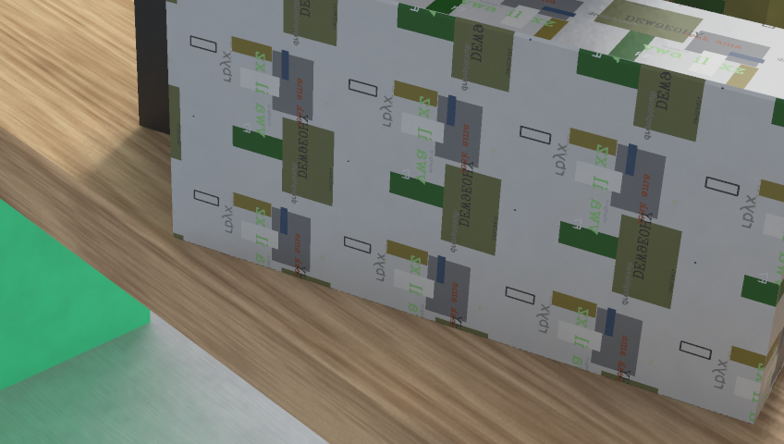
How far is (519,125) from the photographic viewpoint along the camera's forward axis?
457 mm

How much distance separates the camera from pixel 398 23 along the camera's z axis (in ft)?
1.506

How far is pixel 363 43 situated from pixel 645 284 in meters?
0.098

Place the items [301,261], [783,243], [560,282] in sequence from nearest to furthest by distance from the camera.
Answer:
1. [783,243]
2. [560,282]
3. [301,261]

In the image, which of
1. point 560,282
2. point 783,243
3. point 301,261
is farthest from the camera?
point 301,261

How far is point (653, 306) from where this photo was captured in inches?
18.26

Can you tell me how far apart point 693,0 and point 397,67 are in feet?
0.733

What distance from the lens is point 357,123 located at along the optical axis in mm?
480

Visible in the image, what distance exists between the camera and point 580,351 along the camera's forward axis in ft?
1.581

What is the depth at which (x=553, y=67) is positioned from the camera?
0.444 m

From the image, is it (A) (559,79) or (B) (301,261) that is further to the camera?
(B) (301,261)

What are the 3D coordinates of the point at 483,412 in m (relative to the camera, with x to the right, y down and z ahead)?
(0.024, 0.050, 0.468)

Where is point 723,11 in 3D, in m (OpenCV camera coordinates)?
(0.122, -0.078, 0.649)

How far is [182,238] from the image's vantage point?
531 mm

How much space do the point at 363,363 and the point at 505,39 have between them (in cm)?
10.0

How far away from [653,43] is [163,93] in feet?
0.643

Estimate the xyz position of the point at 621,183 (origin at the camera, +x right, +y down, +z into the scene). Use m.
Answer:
(0.059, -0.010, 0.450)

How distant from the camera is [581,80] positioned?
0.442 m

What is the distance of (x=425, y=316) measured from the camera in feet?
1.646

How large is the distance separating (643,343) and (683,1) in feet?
0.734

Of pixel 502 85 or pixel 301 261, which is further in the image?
pixel 301 261
